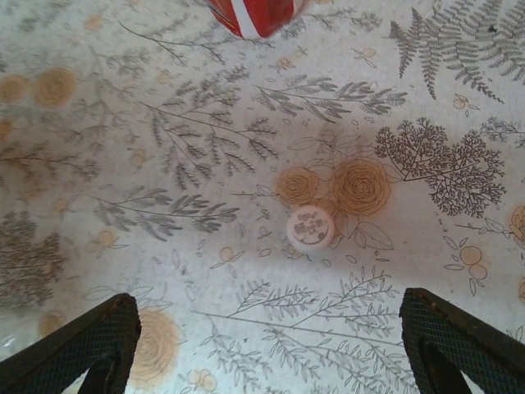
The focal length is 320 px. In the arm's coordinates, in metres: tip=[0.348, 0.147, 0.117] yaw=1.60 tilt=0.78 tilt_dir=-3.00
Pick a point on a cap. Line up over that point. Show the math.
Cap: at (311, 228)
Going straight down, the gripper lands at: (289, 303)
Gap right in the picture: about 0.016 m
Gap up in the picture: about 0.044 m
Picture right, in the arm's axes = (cos(yaw), sin(yaw)) = (cos(1.60), sin(1.60)) = (-0.029, 1.000)
Picture up, in the arm's axes = (-sin(yaw), cos(yaw)) = (-1.000, -0.029)
Move = gap right * picture right + gap up * picture up = 0.016 * (-0.029, 1.000) + 0.044 * (-1.000, -0.029) = (-0.044, 0.015) m
Target = tip + move = (0.348, 0.147) + (-0.044, 0.015) = (0.304, 0.162) m
Distance to move = sqrt((-0.044)^2 + 0.015^2) = 0.046 m
Lined up already (within 0.02 m)? 0.046 >= 0.02, so no
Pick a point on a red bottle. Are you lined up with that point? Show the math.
Red bottle: at (250, 15)
Going straight down, the gripper lands at: (289, 303)
Gap right in the picture: about -0.017 m
Gap up in the picture: about 0.192 m
Picture right, in the arm's axes = (cos(yaw), sin(yaw)) = (cos(1.60), sin(1.60)) = (-0.029, 1.000)
Picture up, in the arm's axes = (-sin(yaw), cos(yaw)) = (-1.000, -0.029)
Move = gap right * picture right + gap up * picture up = -0.017 * (-0.029, 1.000) + 0.192 * (-1.000, -0.029) = (-0.192, -0.023) m
Target = tip + move = (0.348, 0.147) + (-0.192, -0.023) = (0.156, 0.124) m
Distance to move = sqrt((-0.192)^2 + (-0.023)^2) = 0.193 m
Lined up (within 0.02 m)? 0.193 >= 0.02, so no
